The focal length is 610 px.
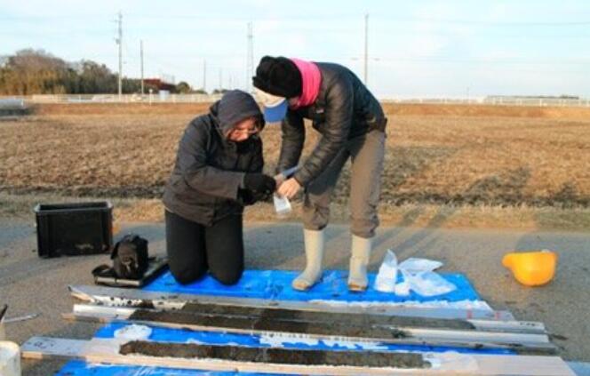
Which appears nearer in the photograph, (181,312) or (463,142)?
(181,312)

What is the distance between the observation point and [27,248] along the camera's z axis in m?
5.33

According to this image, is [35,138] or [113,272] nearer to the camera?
[113,272]

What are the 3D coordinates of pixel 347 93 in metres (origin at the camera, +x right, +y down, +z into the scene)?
(0.34, -0.60, 3.92)

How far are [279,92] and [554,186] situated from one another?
323 inches

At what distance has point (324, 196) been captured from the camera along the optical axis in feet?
14.6

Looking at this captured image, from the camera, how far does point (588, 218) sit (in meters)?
6.80

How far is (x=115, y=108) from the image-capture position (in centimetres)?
4322

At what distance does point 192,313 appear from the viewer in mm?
3725

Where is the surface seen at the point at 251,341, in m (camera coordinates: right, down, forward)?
(-0.25, 0.86, 3.41)

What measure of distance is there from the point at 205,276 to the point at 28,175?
25.0 feet

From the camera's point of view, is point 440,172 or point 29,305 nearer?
point 29,305

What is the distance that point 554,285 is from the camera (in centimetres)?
461

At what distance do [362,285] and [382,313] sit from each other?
0.47 metres

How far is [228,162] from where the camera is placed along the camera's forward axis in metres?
4.32

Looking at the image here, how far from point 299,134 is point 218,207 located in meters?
0.80

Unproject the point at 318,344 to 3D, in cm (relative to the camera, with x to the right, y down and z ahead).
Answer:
(13, 87, 339)

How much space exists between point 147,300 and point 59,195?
535 cm

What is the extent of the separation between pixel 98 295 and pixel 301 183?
154cm

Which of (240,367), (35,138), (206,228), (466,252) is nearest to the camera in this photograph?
(240,367)

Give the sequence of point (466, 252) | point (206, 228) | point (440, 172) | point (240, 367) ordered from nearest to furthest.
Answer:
point (240, 367), point (206, 228), point (466, 252), point (440, 172)

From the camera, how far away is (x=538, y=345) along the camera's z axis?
3.43m

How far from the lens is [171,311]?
12.4 feet
